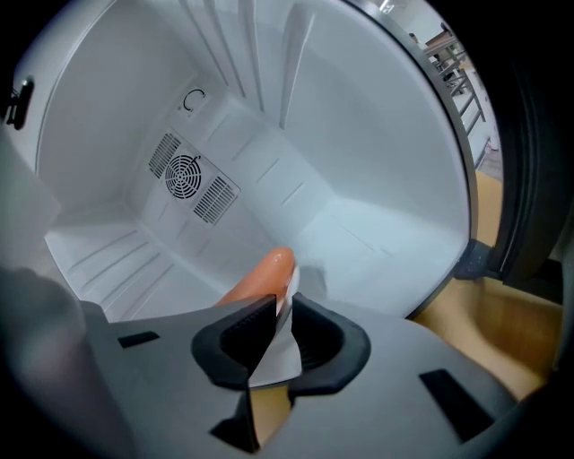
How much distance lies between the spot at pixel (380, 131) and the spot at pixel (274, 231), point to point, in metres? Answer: about 0.227 metres
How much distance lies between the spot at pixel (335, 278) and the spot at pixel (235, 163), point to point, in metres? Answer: about 0.234 metres
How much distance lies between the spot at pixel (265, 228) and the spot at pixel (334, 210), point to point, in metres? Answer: about 0.133 metres
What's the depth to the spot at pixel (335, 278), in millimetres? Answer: about 139 millimetres
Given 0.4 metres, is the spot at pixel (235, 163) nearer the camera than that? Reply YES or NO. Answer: YES
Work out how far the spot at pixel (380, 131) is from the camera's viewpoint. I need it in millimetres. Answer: about 65 millimetres
